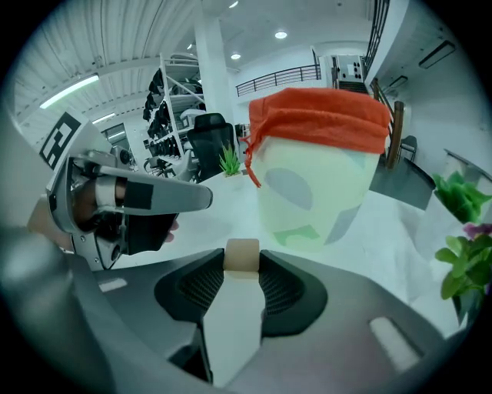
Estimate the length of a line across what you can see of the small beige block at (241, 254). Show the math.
Real size ≈ 3.2 cm
Edge pixels: (241, 238), (241, 271)
Apparent size = 271 - 238 = 33 px
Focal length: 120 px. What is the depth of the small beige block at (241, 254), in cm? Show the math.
Depth = focal length · real size / apparent size = 120 · 3.2 / 33 = 11.6 cm
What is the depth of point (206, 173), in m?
1.307
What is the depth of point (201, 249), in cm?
18.0
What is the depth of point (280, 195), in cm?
12.6
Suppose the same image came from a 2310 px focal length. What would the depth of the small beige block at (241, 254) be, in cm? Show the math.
Depth = focal length · real size / apparent size = 2310 · 3.2 / 33 = 224.0 cm
